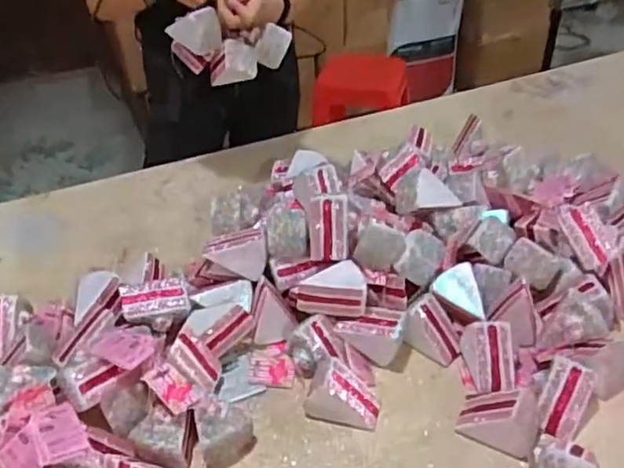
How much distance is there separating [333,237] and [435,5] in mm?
2073

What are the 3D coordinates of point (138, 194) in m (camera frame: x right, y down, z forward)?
(-0.320, -0.073, 1.145)

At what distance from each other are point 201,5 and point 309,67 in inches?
49.98

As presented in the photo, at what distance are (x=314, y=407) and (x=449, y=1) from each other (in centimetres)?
227.8

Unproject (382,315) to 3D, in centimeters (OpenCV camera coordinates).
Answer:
(9.5, 10.9, 83.5)

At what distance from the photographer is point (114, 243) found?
1.052 meters

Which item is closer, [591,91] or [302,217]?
[302,217]

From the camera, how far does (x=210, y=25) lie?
98.1 cm

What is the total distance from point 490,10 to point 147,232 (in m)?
2.156

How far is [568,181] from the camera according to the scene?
103.2 centimetres

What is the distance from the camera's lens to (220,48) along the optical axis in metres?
1.000

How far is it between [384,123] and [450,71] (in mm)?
1635

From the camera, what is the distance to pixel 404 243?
82.7 centimetres

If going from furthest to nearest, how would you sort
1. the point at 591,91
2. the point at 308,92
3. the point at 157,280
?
1. the point at 308,92
2. the point at 591,91
3. the point at 157,280

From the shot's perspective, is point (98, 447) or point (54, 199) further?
point (54, 199)

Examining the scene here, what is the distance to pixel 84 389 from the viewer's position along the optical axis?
2.309ft

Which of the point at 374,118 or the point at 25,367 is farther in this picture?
the point at 374,118

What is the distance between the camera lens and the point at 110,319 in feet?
2.578

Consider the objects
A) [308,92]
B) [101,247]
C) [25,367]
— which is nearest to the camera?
[25,367]

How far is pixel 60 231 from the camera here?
1.077m

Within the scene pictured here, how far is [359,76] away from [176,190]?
123.6 centimetres

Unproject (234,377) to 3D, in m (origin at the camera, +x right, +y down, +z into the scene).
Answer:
(-0.102, 0.188, 0.815)

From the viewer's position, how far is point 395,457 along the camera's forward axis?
723mm
